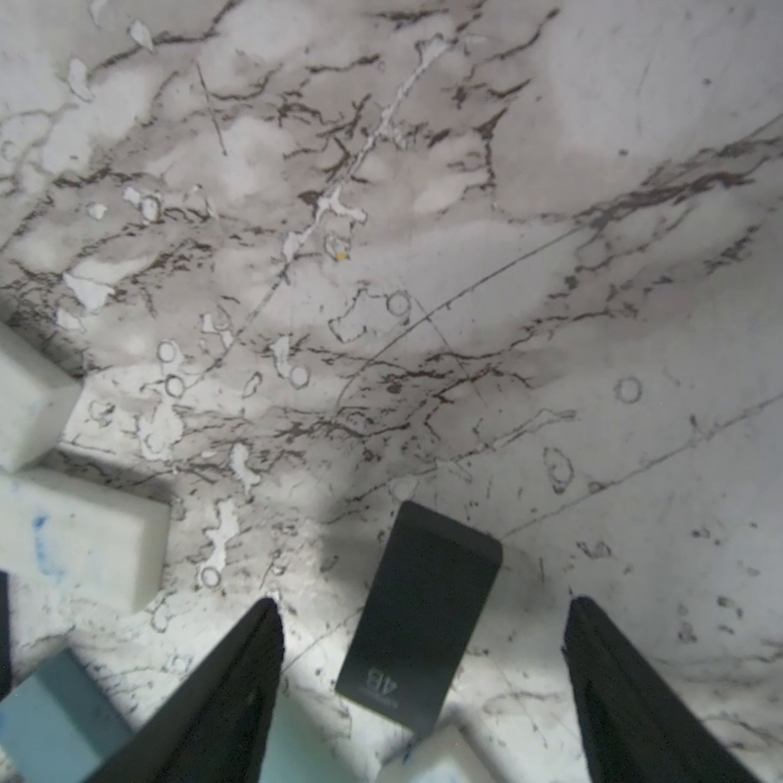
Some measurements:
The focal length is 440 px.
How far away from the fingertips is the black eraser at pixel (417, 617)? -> 0.006 m
